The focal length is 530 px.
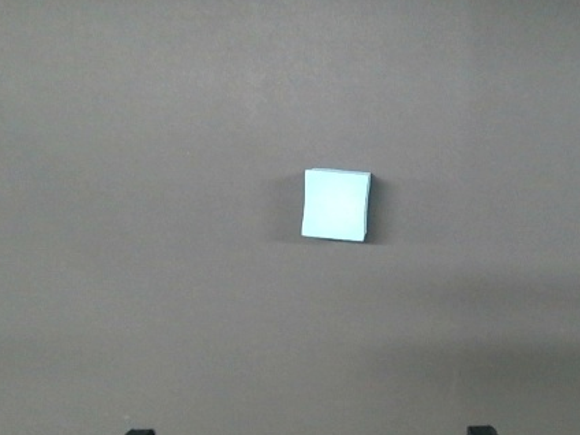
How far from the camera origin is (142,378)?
2.014 feet

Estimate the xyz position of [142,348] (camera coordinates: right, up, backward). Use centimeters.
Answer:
(-16.5, -14.8, -60.9)

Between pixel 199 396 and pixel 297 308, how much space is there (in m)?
0.16

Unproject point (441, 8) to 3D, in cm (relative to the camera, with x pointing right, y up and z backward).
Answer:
(14.4, 19.7, -50.5)

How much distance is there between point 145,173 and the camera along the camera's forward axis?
1.913 feet

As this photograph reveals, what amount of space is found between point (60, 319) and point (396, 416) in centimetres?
39.4

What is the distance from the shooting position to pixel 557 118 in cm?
49.4

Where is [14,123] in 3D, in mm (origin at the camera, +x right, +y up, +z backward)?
(-291, 98, -605)

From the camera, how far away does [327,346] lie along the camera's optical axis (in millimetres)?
566

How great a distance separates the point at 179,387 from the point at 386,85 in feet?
1.31

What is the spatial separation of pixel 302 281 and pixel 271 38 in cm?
24.5

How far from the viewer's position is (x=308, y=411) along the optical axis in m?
0.58

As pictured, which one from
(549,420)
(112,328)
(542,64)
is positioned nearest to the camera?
(542,64)

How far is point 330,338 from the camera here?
565mm

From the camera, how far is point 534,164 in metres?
0.50

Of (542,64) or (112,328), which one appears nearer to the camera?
(542,64)

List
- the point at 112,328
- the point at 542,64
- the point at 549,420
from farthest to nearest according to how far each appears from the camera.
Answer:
the point at 112,328 → the point at 549,420 → the point at 542,64

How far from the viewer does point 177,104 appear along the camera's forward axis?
567 mm

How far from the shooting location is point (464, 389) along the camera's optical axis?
1.778 feet

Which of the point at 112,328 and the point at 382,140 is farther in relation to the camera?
the point at 112,328

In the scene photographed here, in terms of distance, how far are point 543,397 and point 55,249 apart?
0.56 metres

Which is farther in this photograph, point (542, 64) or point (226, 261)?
point (226, 261)

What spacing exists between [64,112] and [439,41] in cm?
39.1
